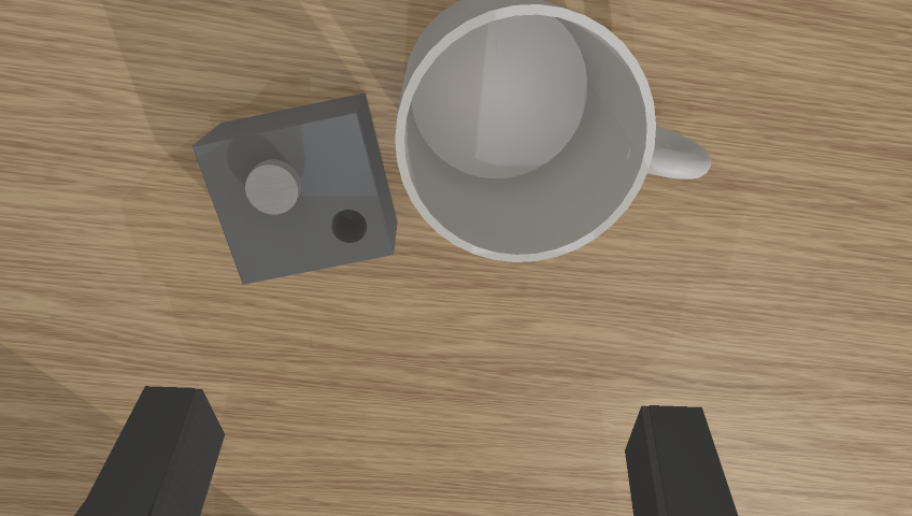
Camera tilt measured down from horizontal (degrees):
66°
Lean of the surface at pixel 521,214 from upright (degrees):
0°
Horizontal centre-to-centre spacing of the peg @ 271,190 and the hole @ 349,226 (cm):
3.5 cm
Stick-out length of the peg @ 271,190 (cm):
0.8 cm
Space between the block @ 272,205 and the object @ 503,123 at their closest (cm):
1.6 cm
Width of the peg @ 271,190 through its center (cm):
2.1 cm
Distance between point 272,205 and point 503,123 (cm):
11.1 cm
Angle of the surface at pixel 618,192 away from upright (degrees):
0°
